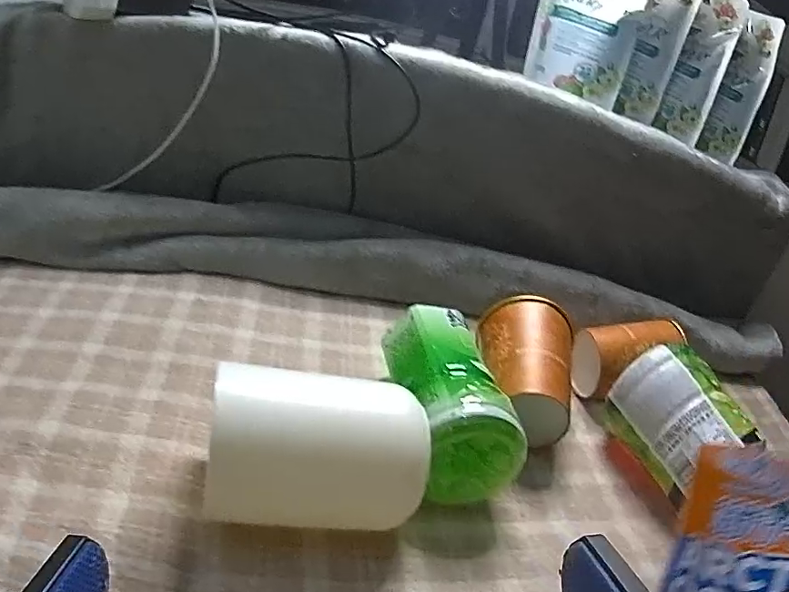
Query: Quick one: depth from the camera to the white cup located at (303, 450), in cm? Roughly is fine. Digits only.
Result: 23
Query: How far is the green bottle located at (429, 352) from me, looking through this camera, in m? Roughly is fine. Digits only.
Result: 0.31
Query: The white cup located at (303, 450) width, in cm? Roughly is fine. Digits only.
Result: 7
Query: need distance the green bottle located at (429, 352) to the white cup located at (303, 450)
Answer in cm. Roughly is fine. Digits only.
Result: 12
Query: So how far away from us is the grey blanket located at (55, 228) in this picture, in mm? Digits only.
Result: 389
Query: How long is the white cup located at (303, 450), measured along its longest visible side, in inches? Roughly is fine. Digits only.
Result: 4
